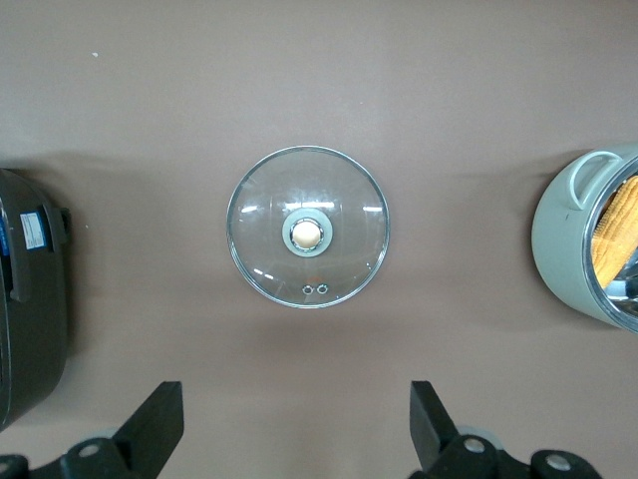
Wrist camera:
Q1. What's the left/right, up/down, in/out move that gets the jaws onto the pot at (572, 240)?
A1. Right: 0.310 meters, up: 0.040 meters, forward: 0.300 meters

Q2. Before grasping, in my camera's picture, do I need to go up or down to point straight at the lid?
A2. Up

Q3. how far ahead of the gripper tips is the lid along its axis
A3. 0.355 meters

